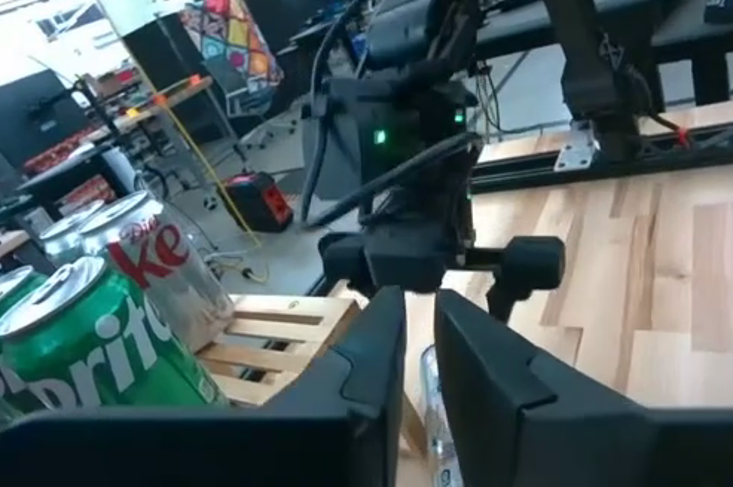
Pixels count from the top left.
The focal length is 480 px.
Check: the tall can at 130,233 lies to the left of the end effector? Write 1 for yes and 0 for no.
1
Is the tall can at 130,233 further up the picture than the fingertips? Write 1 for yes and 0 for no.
1
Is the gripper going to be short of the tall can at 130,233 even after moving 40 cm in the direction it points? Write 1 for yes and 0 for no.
0
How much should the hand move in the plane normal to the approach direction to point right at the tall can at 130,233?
left: 17.8 cm / down: 6.3 cm
